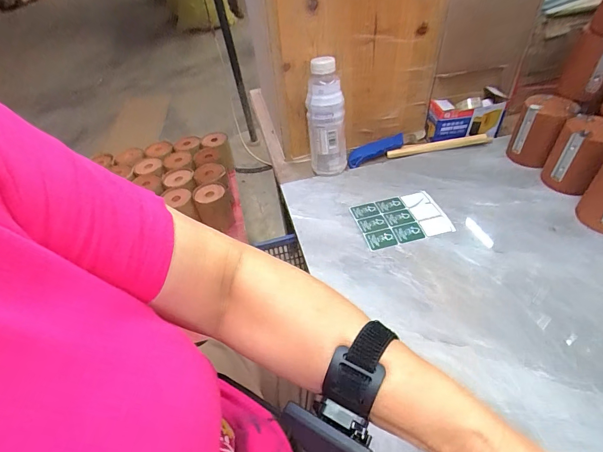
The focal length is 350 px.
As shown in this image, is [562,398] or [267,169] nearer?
[562,398]

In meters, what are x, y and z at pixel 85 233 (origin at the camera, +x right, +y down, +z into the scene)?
(-0.118, 0.004, 0.193)

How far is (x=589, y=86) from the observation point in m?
0.57

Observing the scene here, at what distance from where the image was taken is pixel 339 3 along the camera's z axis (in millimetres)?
492

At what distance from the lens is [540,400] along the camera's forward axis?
366mm

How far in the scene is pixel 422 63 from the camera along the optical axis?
2.154 ft

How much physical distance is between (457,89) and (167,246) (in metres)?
0.66

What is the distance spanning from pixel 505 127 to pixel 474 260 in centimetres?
43.4

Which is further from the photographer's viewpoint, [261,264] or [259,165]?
[259,165]

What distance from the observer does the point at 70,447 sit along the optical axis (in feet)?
0.46

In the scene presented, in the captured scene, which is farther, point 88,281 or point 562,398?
point 562,398

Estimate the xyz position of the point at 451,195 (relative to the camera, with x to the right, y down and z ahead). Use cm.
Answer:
(25.6, -5.1, 60.1)

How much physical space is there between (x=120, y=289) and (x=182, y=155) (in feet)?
2.98

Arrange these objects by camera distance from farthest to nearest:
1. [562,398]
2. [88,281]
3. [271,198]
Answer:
[271,198] > [562,398] > [88,281]

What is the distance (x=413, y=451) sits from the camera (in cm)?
34.3

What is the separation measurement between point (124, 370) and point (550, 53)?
86.9 centimetres

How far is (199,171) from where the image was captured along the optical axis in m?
1.00

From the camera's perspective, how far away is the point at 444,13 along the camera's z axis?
0.59 metres

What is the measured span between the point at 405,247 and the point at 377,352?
31.1cm

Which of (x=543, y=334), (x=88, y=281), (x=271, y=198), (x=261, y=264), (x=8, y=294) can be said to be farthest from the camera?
(x=271, y=198)

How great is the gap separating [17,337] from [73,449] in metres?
0.05

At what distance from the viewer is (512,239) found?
0.52m

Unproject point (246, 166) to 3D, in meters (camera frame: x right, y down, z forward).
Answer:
(-0.297, -0.322, 1.895)
